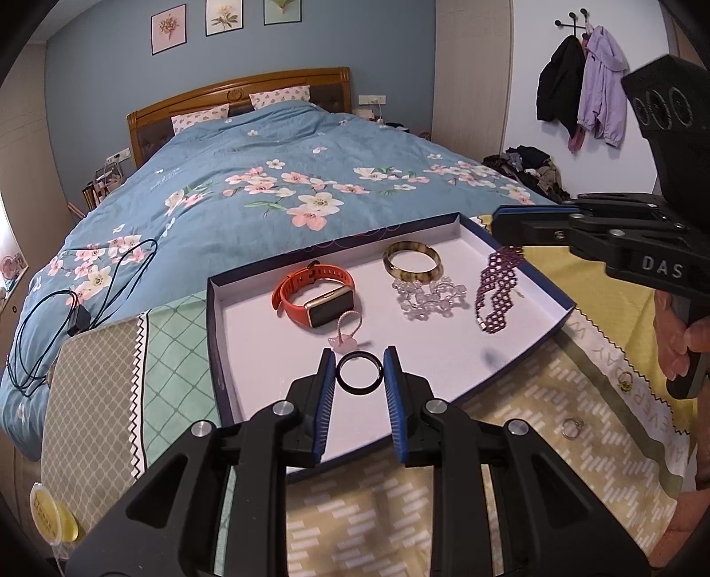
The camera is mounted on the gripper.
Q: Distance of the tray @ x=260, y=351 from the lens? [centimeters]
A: 20.3 centimeters
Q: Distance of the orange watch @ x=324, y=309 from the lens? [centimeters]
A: 21.5 centimeters
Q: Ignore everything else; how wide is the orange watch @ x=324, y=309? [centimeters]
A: 6.7 centimeters
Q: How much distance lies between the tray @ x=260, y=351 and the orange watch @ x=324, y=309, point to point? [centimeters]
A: 6.2 centimeters
